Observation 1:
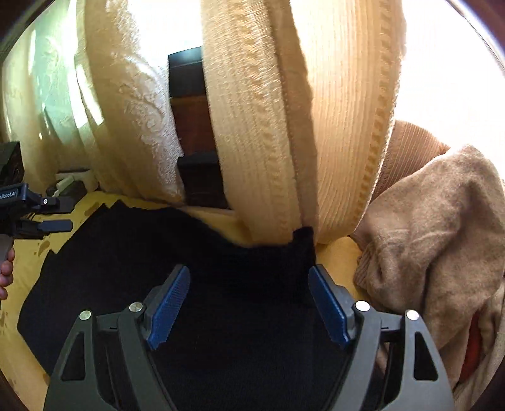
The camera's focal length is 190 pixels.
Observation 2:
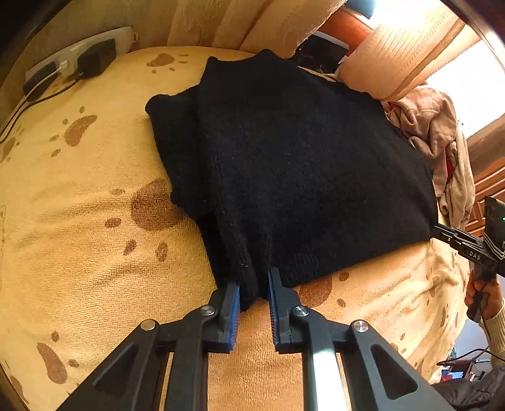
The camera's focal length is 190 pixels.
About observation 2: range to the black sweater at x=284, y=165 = 16 cm
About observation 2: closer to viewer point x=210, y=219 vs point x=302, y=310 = point x=302, y=310
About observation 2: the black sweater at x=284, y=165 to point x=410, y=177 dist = 24 cm
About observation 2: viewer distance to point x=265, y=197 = 14 cm
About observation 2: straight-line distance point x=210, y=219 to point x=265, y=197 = 4 cm
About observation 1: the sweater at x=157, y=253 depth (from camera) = 19 cm
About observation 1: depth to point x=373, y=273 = 15 cm
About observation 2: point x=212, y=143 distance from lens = 13 cm
